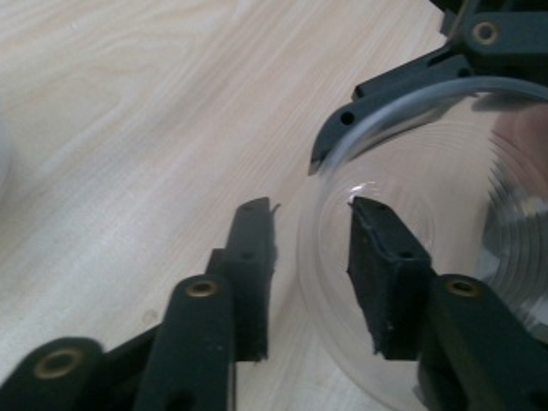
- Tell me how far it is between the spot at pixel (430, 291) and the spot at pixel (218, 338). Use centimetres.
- 4.1cm
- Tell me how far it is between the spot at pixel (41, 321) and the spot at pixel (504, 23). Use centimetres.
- 17.5cm
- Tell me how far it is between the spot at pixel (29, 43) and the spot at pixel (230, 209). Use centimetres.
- 13.2cm
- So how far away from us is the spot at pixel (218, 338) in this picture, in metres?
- 0.059m
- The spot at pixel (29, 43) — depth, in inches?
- 7.4in
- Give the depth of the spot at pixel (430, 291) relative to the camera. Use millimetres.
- 70mm
